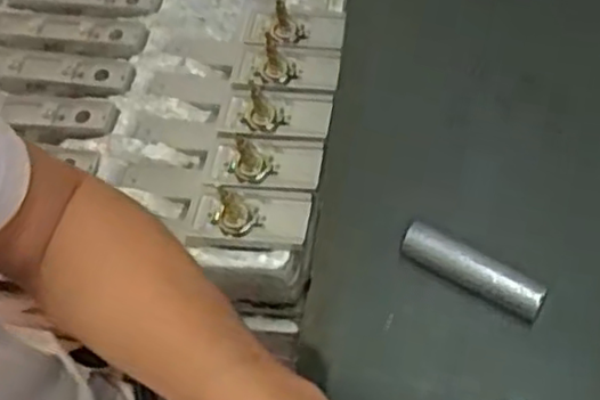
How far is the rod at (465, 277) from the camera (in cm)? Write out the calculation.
Edges: (403, 234), (542, 307)
Actual size ≈ 9.9 cm
Size in the image = √((542 - 403)² + (307 - 234)²) = 157 px
Focal length ≈ 720 px
Distance from the camera = focal length · actual size / size in the image = 720 · 9.9 / 157 = 45.4 cm
